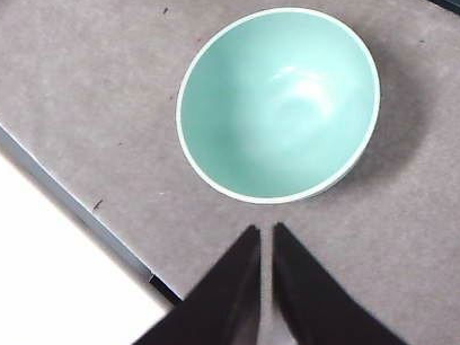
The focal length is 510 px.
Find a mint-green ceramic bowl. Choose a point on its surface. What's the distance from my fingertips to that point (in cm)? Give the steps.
Where the fingertips would meet: pixel (268, 241), depth ≈ 12.3 cm
Mint-green ceramic bowl: pixel (280, 104), depth ≈ 34.5 cm
Forward = object depth − fingertip depth = 34.5 − 12.3 = 22.2 cm
Right of the fingertips ≈ 1.0 cm
Down from the fingertips ≈ -4.0 cm
Straight-line distance = √(forward² + right² + down²) = √(22.2² + 1.0² + (-4.0)²) = 22.6 cm
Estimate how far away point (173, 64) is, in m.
0.386
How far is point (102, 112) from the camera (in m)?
0.388
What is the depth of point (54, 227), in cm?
36.7
